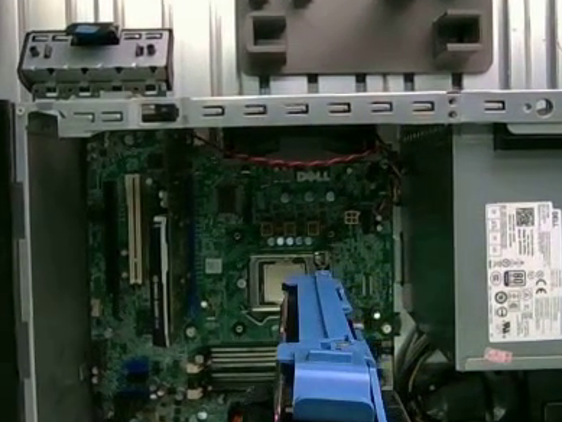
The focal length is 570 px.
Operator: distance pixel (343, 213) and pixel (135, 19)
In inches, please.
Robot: About 9.1 in apart.
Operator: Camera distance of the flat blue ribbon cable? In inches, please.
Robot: This image doesn't seem to have a flat blue ribbon cable in it.
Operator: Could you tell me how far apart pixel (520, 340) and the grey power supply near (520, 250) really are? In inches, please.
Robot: They're about 2.0 in apart.
